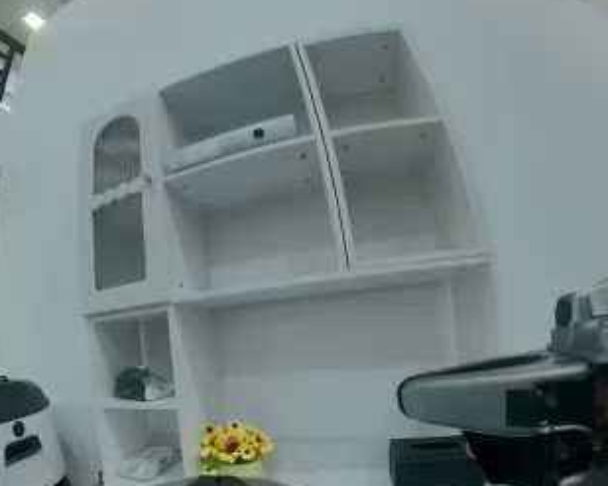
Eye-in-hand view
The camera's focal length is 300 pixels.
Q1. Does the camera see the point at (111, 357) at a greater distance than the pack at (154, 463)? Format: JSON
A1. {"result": true}

